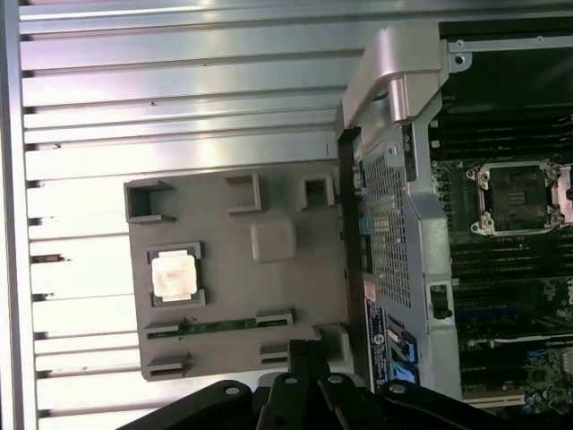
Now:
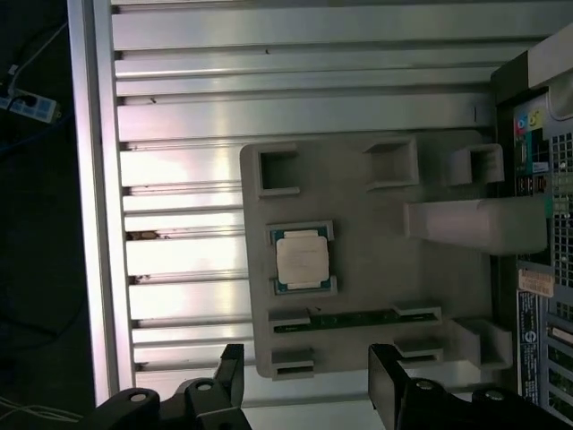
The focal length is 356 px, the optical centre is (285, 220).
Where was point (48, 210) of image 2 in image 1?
hidden
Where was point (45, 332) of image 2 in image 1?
hidden
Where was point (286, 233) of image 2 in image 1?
[160, 253]
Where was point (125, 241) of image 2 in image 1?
[31, 264]
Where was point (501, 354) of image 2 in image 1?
[343, 353]
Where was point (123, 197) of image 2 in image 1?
[29, 227]
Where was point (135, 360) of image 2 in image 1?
[37, 369]
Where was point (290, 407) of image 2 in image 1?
hidden
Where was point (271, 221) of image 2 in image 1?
[150, 244]
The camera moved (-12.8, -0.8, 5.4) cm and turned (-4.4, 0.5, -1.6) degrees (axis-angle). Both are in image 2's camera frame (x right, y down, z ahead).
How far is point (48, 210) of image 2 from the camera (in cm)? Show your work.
In image 1: hidden, so can't triangulate
Depth ≈ 110.6 cm
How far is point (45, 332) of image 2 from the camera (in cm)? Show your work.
In image 1: hidden, so can't triangulate
Depth ≈ 112.8 cm
